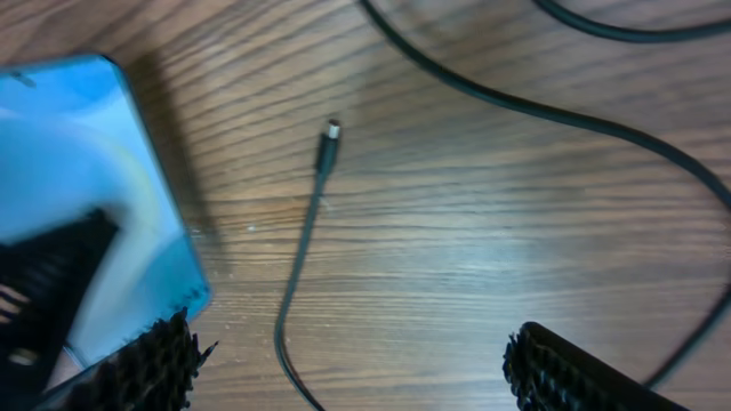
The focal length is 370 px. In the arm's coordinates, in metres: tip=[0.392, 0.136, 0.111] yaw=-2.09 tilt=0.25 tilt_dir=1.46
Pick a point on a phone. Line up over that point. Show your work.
Phone: pixel (80, 164)
Where the gripper would land: (414, 161)
Offset right in the picture ≈ -0.144 m
Offset up in the picture ≈ 0.009 m
Picture right, in the arm's axes = (cos(yaw), sin(yaw)) = (cos(-2.09), sin(-2.09)) = (-0.496, -0.868)
Picture up, in the arm's axes = (-sin(yaw), cos(yaw)) = (0.868, -0.496)
Move = offset right · picture right + offset up · picture up = -0.144 · (-0.496, -0.868) + 0.009 · (0.868, -0.496) = (0.079, 0.121) m
Goal = tip + move = (0.392, 0.136) + (0.079, 0.121) = (0.471, 0.257) m
Length of the move = √(0.079² + 0.121²) = 0.145 m
Lined up already (within 0.02 m)? 0.145 ≥ 0.02, so no
